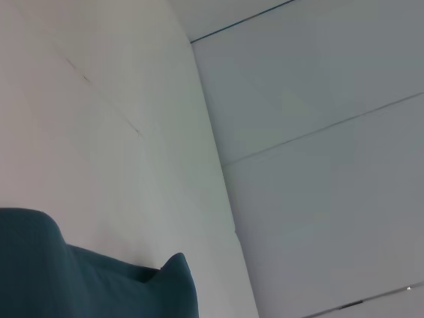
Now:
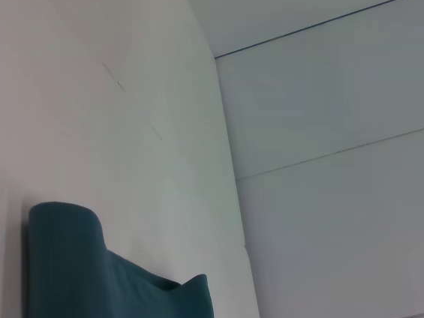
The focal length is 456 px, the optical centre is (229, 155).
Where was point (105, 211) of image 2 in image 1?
[72, 208]
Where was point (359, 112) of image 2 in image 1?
[340, 86]
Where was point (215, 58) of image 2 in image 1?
[190, 42]
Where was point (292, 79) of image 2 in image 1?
[270, 58]
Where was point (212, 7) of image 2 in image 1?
out of view
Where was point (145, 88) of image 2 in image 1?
[112, 77]
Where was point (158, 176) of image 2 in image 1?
[133, 168]
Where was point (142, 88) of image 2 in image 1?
[108, 78]
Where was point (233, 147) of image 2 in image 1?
[216, 132]
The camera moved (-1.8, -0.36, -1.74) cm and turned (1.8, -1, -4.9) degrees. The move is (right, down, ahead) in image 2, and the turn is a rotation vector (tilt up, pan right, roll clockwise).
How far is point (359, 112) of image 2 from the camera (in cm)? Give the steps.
Match in image 1: (340, 86)
Lens distortion: small
Corrected for the turn = (340, 86) rotated by (-1.8, 1, 4.9) degrees = (353, 110)
Parallax in x = 353 − 359 = -6 px, too small to triangulate
Estimated depth ≈ 109.1 cm
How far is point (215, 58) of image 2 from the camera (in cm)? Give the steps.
Match in image 1: (190, 42)
Lens distortion: small
Corrected for the turn = (190, 42) rotated by (-1.8, 1, 4.9) degrees = (207, 55)
Parallax in x = 207 − 215 = -8 px, too small to triangulate
Estimated depth ≈ 128.4 cm
